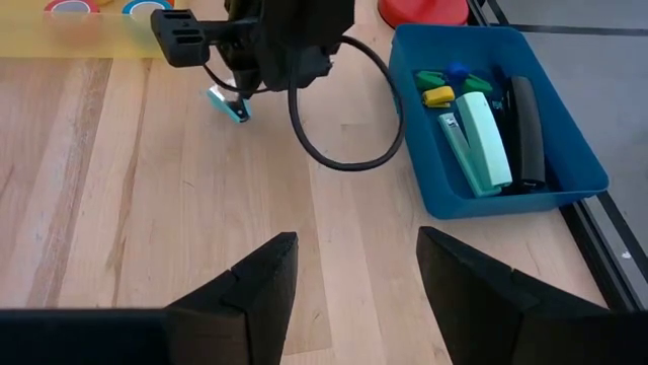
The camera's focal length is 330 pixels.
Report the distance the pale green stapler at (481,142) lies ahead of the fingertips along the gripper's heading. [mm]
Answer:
265 millimetres forward.
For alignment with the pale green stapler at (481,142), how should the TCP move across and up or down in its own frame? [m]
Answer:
You'd move 0.16 metres to the right and 0.03 metres down.
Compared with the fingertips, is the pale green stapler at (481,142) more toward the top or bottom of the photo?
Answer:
The pale green stapler at (481,142) is closer to the top edge than the fingertips.
